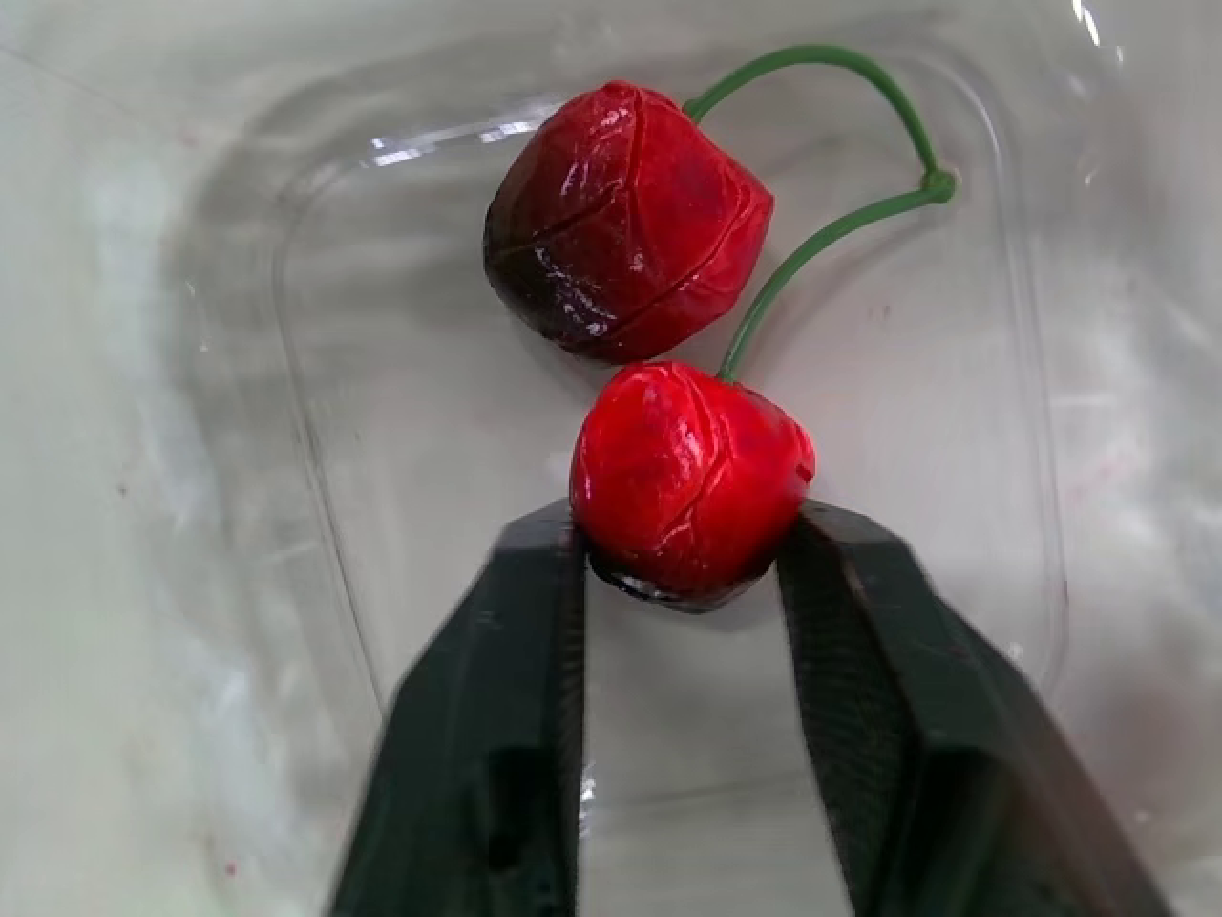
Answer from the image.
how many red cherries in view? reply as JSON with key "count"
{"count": 2}
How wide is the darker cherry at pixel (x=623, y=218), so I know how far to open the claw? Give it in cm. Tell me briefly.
Something like 3.2 centimetres.
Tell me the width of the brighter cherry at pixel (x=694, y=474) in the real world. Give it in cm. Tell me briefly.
Something like 2.7 centimetres.
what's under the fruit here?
They're in a clear, rounded-corner container on a pale surface.
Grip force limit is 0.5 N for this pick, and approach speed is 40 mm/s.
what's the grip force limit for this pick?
The grip force limit is 0.5 N.
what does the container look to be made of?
clear plastic or glass
